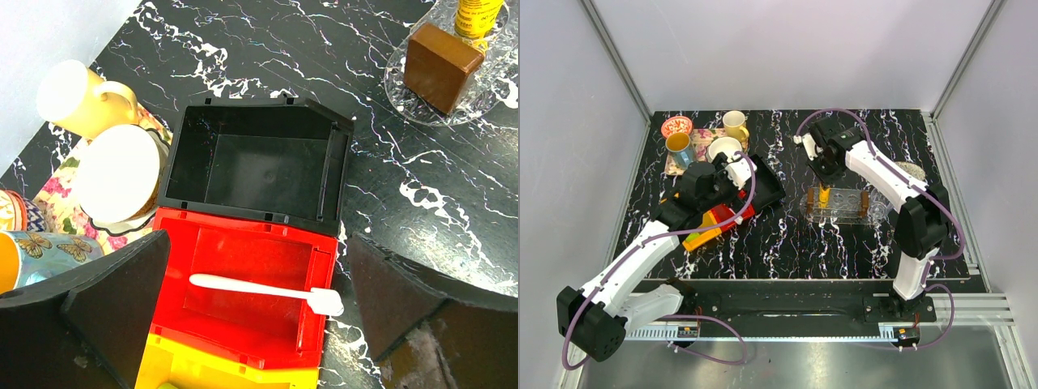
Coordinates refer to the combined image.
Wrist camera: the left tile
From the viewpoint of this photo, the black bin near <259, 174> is 377mm away.
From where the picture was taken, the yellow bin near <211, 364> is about 275mm away.
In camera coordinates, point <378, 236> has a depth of 322mm.
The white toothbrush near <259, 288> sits 314mm from the camera.
